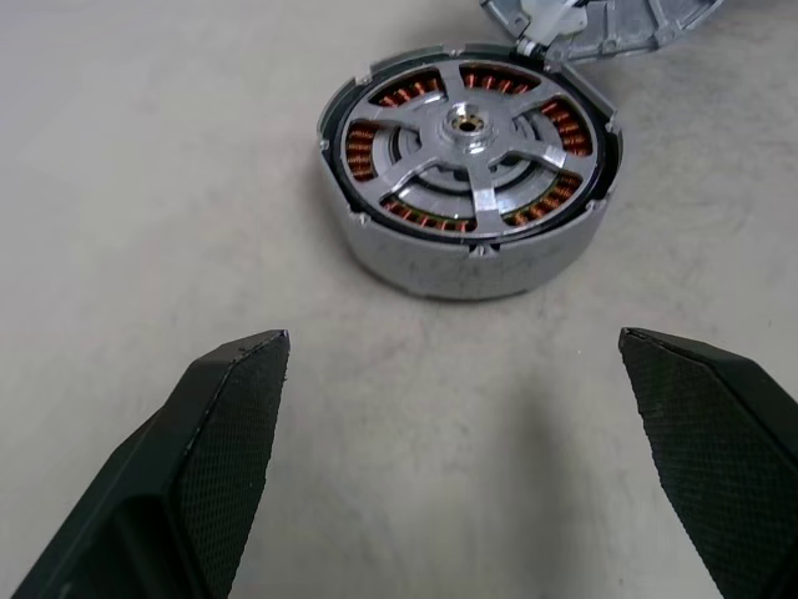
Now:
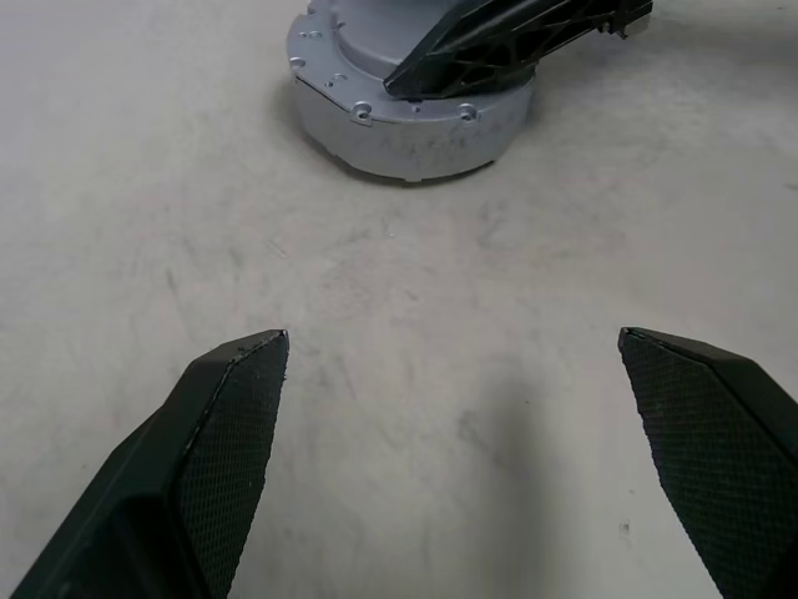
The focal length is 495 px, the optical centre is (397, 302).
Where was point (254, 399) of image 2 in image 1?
on the gripper
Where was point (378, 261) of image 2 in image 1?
[421, 378]
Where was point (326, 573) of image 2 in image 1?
out of view
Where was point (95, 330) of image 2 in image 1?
hidden
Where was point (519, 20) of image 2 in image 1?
moved
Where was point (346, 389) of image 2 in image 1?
[395, 559]
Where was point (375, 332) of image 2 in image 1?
[425, 475]
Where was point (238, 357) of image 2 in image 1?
on the gripper
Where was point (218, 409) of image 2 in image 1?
on the gripper
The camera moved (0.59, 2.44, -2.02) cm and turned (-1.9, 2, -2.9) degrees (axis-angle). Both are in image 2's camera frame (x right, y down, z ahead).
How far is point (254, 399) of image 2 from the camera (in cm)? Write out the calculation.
Same point in image 1: it moves with the camera, so can't triangulate
Estimated depth ≈ 7.9 cm
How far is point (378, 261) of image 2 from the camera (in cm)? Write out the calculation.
Same point in image 1: (421, 378)
Lens distortion: small
Corrected for the turn = (421, 378) rotated by (1.9, -2, 2.9) degrees = (400, 362)
Disparity in y = 362 - 261 = 101 px
Pixels from centre = 362 - 302 = 60 px
Depth = (focal length * move down - pixels from centre * move ahead) / disparity = (495 * 2.44 - 60 * (-2.02)) / 101 = (1207.8 - (-121.2)) / 101 = 1329 / 101 = 13.2 cm
